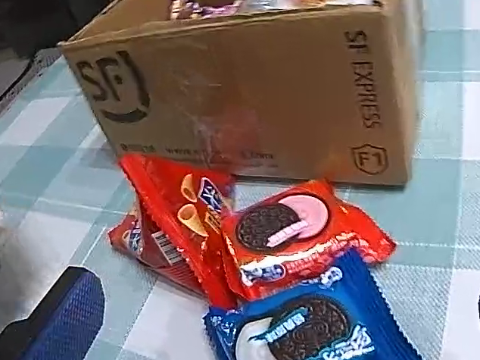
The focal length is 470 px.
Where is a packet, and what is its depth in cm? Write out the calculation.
Location: (279, 242)
Opposite edges: (228, 256), (367, 215)
Size in the image = √((367 − 228)² + (256 − 215)²) = 145 px
Actual size ≈ 7.0 cm
Depth = focal length × actual size ÷ size in the image = 470 × 7.0 ÷ 145 = 22.7 cm
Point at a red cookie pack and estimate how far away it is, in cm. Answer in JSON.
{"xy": [170, 229], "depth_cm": 20.6}
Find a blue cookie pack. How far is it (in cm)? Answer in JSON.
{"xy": [313, 342], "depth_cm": 16.9}
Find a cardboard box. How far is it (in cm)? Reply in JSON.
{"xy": [300, 92], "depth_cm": 23.1}
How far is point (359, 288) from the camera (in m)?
0.189
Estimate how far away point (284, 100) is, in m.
0.238
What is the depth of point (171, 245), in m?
0.213
